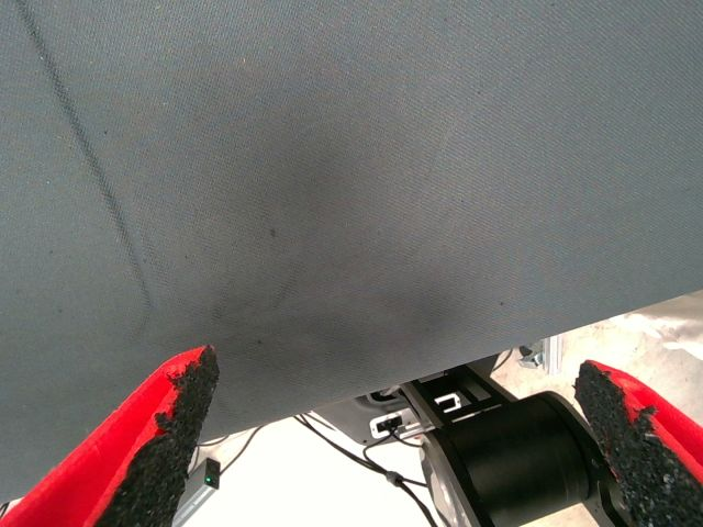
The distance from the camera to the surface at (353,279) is 16.7 centimetres.
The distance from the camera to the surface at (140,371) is 16.0 centimetres.
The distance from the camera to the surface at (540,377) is 147.9 centimetres.
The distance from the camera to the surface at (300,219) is 15.3 centimetres.
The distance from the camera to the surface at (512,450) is 44.6 centimetres.
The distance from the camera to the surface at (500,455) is 44.4 centimetres.
